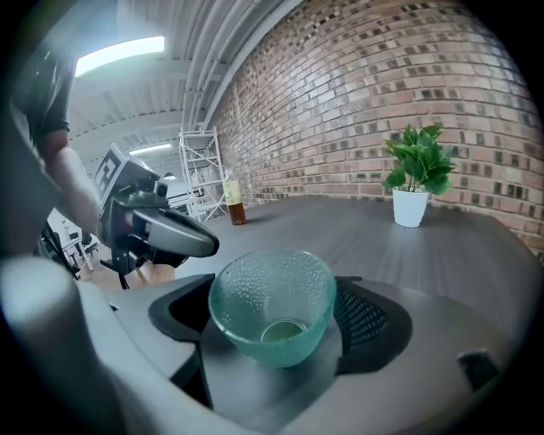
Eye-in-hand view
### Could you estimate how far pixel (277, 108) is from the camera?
82cm

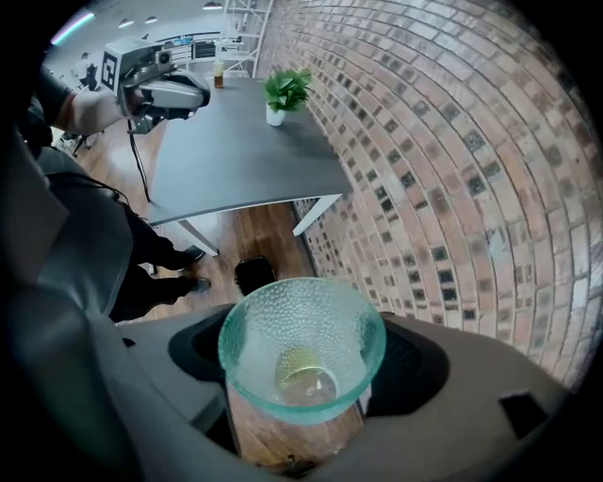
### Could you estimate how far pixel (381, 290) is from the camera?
59cm

